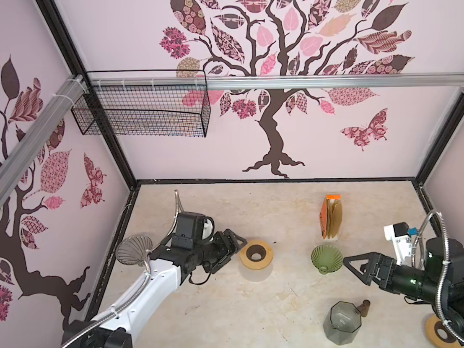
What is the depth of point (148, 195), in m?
1.193
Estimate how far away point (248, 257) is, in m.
0.899
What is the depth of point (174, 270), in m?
0.578
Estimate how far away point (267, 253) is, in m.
0.907
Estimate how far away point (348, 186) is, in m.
1.218
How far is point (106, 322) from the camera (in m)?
0.446
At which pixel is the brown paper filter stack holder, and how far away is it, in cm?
(331, 209), 104.5 cm
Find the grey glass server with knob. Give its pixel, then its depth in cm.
(343, 322), 92.0 cm
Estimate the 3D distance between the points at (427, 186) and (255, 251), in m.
0.819
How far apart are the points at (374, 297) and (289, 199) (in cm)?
46.1
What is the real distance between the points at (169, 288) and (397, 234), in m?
0.473
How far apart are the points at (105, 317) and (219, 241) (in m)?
0.345
